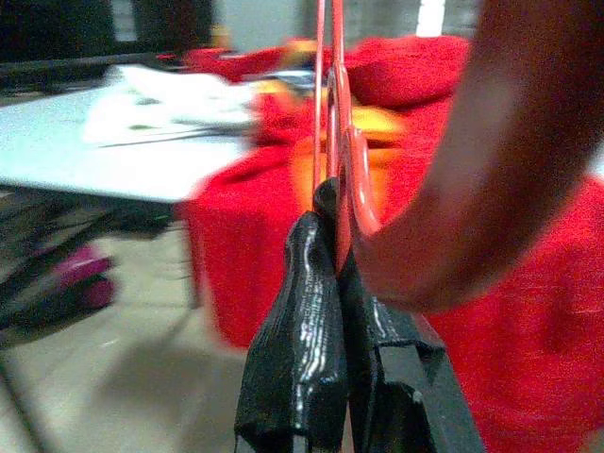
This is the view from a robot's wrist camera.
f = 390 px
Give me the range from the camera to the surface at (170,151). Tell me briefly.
The camera is separated from the surface at (170,151) by 39.5 cm.
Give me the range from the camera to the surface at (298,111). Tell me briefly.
The camera is separated from the surface at (298,111) by 32.6 cm.
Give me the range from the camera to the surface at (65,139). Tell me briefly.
The camera is separated from the surface at (65,139) by 42.6 cm.
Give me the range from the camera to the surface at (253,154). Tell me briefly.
The camera is separated from the surface at (253,154) by 29.5 cm.
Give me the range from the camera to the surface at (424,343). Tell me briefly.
The camera is separated from the surface at (424,343) by 6.2 cm.
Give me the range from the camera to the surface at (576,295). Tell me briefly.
The camera is separated from the surface at (576,295) by 20.6 cm.
